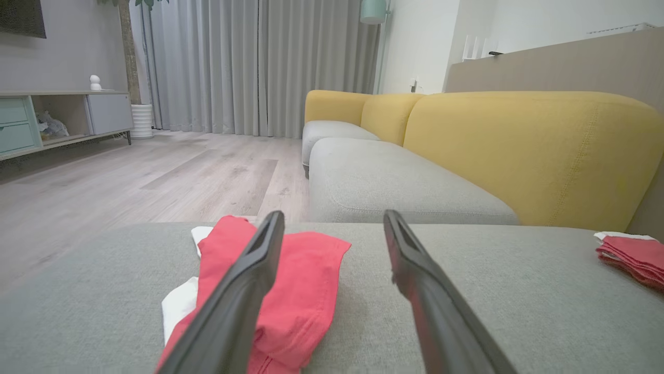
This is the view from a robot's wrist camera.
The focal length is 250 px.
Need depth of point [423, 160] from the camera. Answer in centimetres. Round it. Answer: I'd say 113 cm.
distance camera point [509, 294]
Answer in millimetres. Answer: It's 290 mm away.
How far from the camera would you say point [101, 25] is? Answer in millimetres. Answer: Its depth is about 2333 mm.
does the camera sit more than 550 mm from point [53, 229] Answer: Yes
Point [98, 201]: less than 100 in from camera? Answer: Yes
